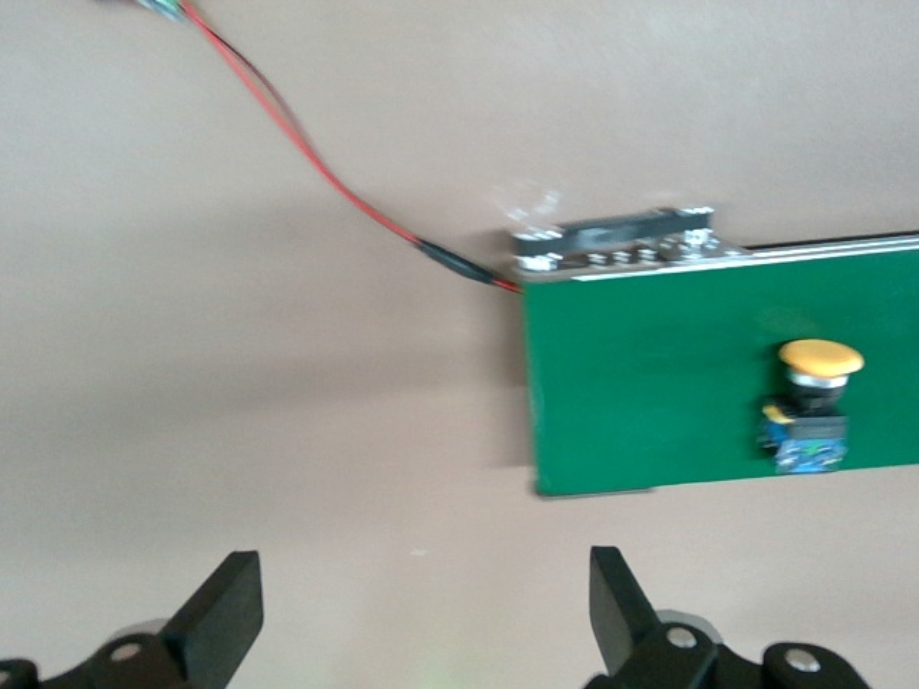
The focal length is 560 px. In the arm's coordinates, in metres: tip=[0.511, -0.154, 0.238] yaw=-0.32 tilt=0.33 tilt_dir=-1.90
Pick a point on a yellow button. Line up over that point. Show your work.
Yellow button: pixel (812, 358)
Where the gripper would land: (448, 296)
Offset right in the image ≈ 0.213 m
Offset up in the image ≈ -0.013 m
Image right, in the arm's axes = (cos(yaw), sin(yaw)) = (cos(-0.32), sin(-0.32)) = (0.949, -0.315)
Image up, in the arm's axes = (-sin(yaw), cos(yaw)) = (0.315, 0.949)
Move = offset right × image right + offset up × image up = 0.213 × (0.949, -0.315) + (-0.013) × (0.315, 0.949) = (0.198, -0.079) m
Target = tip + move = (0.511, -0.154) + (0.198, -0.079) = (0.709, -0.233) m
Length of the move = √(0.198² + (-0.079)²) = 0.213 m
Already lined up (within 0.02 m)? 0.213 ≥ 0.02, so no
